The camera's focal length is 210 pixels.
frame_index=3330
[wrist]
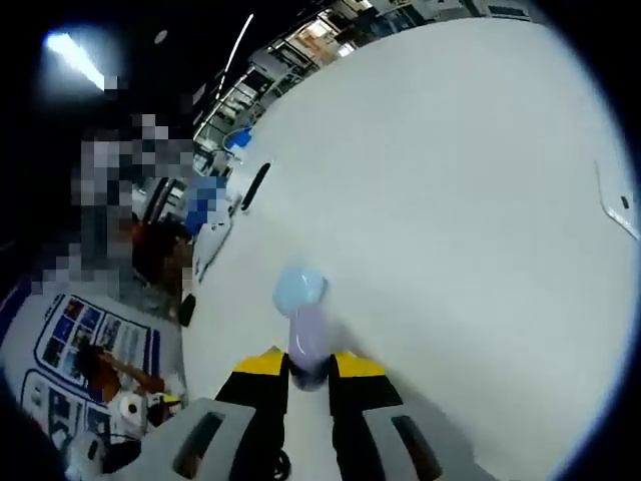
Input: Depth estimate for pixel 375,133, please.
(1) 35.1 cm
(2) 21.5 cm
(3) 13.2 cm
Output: 2
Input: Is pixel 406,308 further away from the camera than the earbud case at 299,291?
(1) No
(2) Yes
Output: 1
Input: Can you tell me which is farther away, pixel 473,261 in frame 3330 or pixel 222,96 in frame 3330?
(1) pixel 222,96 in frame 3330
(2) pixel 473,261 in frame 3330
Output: 1
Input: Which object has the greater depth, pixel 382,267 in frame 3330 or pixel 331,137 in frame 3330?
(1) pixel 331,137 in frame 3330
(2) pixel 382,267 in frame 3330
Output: 1
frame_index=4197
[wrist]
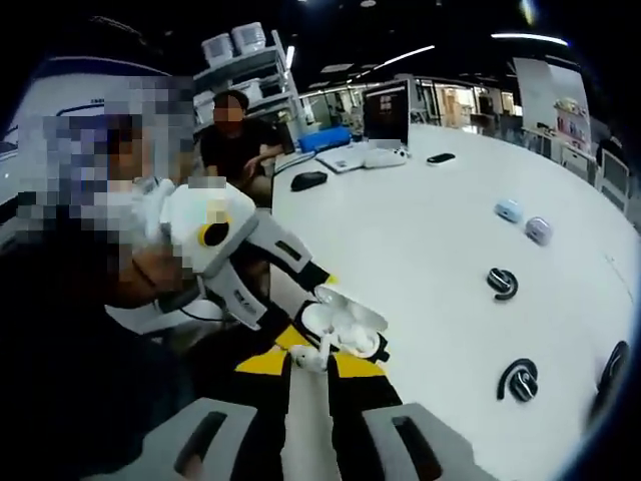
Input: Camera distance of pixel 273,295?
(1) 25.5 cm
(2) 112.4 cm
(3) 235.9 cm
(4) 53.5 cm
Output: 1
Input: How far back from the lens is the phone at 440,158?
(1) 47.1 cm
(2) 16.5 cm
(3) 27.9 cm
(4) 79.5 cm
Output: 1
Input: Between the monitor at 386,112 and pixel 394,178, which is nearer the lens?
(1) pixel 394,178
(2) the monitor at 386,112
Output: 1
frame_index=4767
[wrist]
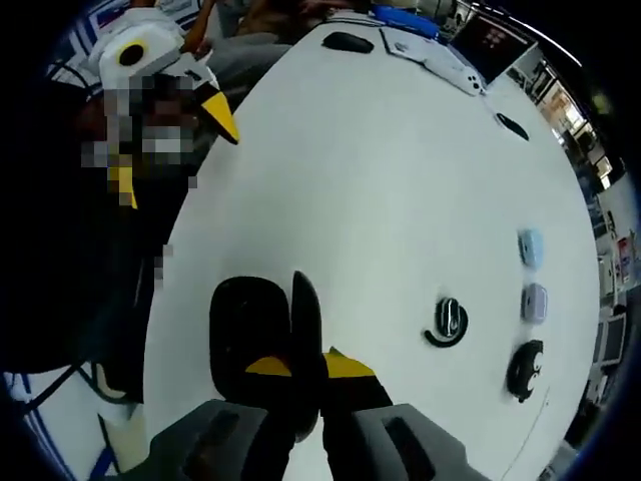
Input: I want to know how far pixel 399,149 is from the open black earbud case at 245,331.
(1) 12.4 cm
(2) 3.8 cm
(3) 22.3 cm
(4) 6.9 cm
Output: 3
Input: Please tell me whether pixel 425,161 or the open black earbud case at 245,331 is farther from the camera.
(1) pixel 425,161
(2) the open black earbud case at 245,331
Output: 1
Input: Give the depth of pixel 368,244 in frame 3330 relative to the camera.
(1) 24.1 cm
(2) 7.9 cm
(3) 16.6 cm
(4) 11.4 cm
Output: 3
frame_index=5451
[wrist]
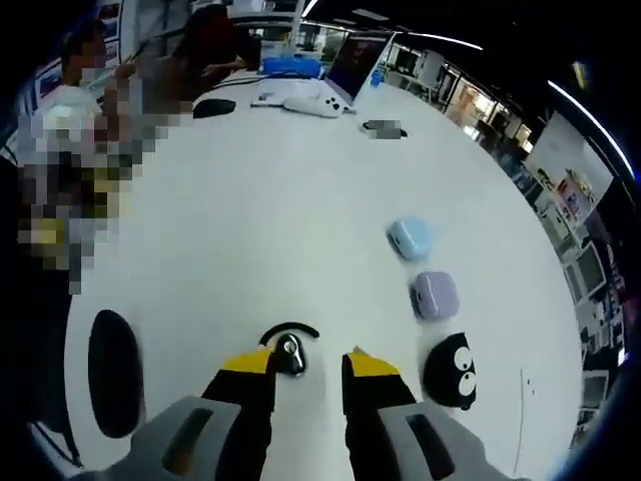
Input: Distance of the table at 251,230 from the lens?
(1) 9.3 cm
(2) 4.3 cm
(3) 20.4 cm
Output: 3
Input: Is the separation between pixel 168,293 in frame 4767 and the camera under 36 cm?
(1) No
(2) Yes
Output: 2
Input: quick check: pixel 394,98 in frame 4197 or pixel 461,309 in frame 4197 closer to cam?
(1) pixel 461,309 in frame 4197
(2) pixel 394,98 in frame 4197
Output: 1
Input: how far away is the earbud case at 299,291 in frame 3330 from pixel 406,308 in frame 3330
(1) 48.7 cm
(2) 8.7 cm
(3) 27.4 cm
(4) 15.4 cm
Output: 2
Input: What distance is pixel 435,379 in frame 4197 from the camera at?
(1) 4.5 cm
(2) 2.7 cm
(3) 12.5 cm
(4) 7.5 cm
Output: 3
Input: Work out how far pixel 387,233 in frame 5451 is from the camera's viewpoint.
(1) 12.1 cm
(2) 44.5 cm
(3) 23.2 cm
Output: 3
